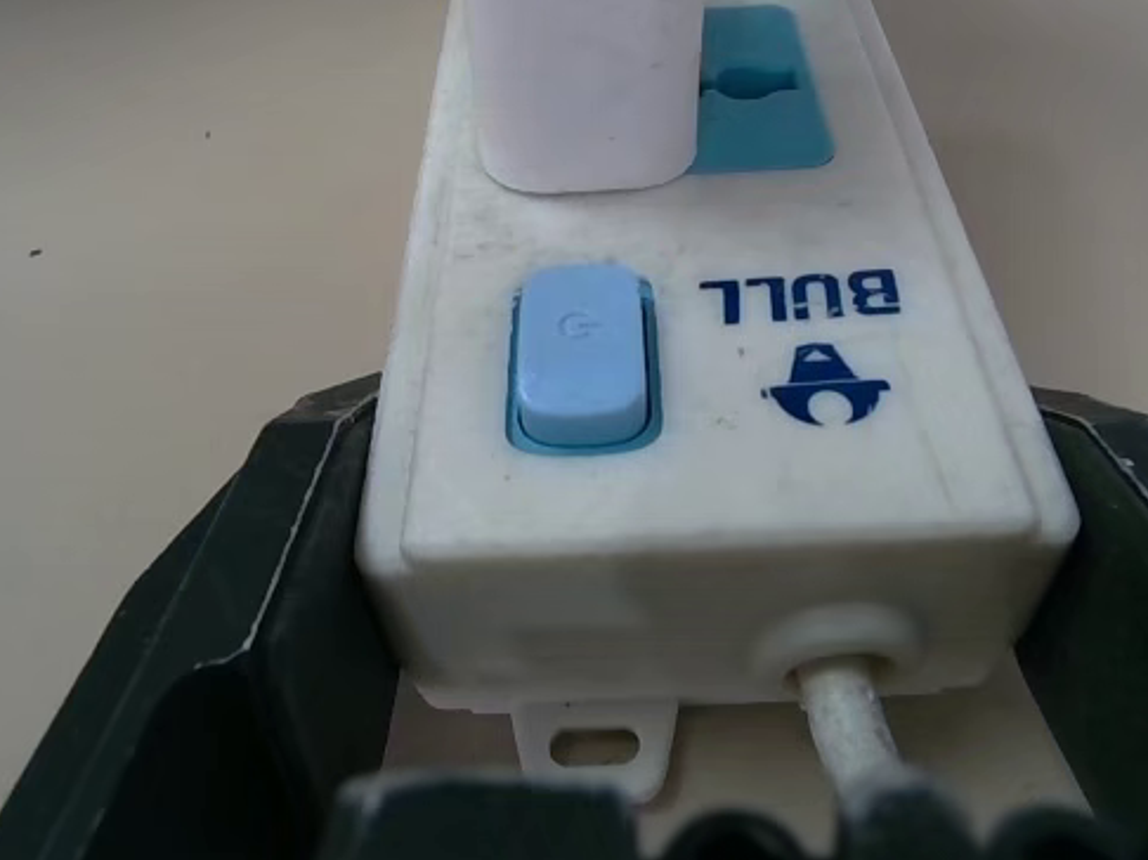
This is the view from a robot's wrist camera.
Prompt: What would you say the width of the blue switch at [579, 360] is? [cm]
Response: About 1.2 centimetres

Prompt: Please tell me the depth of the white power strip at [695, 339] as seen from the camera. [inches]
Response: About 3.2 inches

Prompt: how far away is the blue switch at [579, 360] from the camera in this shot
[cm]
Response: About 7.6 centimetres

